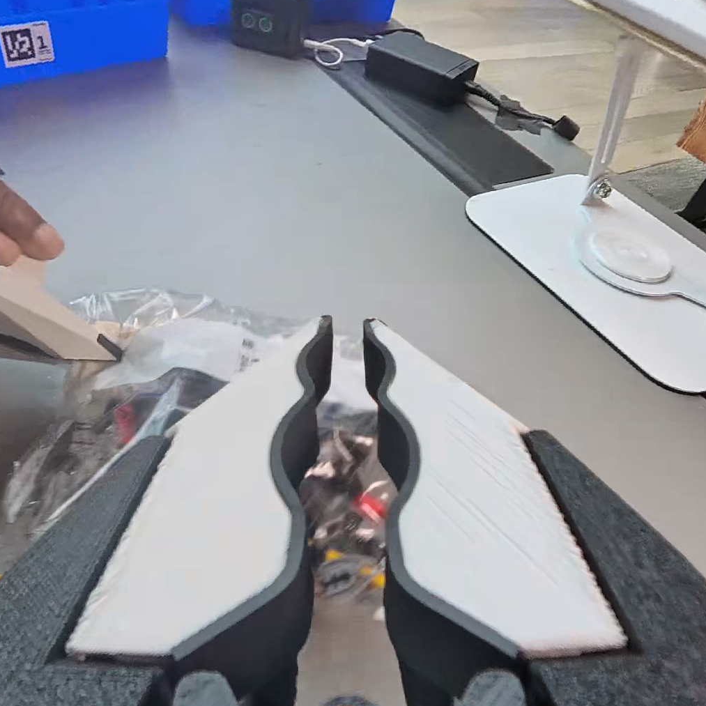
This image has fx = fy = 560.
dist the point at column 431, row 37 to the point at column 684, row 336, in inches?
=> 114.7 inches
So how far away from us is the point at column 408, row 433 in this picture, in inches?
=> 3.8 inches
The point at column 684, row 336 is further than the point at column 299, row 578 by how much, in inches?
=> 12.2 inches
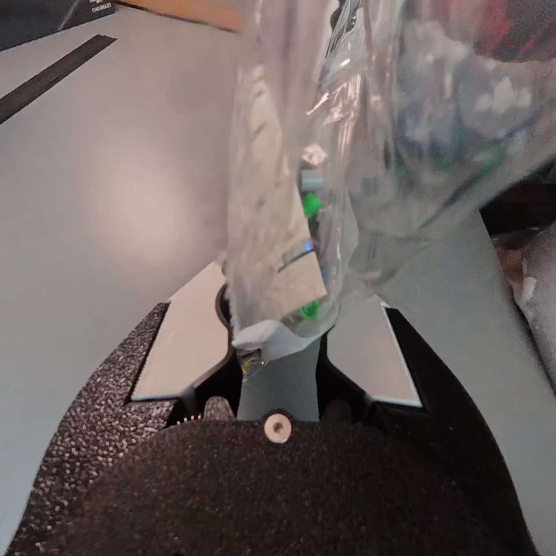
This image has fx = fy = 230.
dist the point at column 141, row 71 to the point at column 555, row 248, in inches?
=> 22.0 inches
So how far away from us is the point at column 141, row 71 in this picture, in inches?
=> 13.7 inches
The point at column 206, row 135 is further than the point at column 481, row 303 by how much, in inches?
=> 2.6 inches
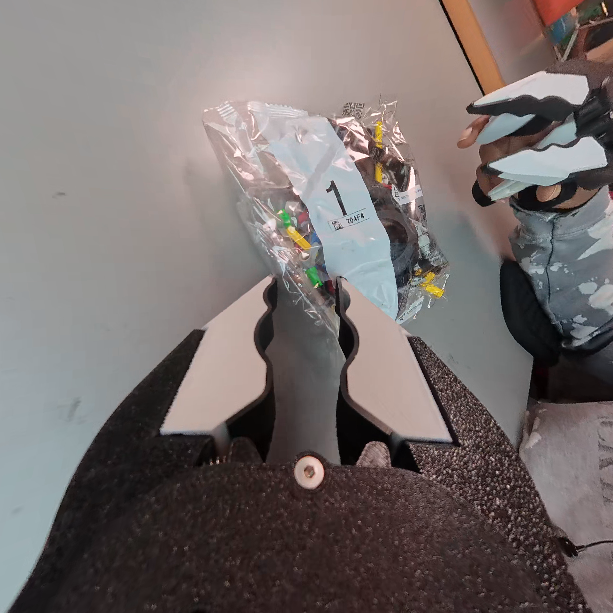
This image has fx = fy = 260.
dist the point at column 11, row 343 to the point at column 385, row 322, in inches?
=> 5.5 inches
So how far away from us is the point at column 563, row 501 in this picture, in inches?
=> 9.8 inches
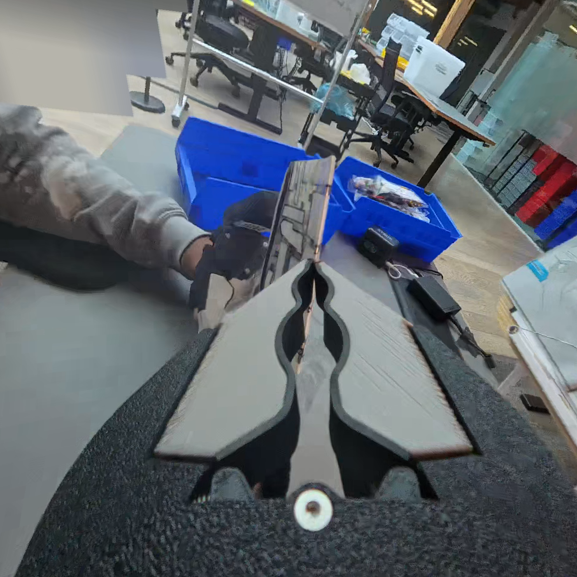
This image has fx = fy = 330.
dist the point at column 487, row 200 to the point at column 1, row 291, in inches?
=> 221.8 inches
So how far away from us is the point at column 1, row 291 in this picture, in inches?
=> 15.1 inches
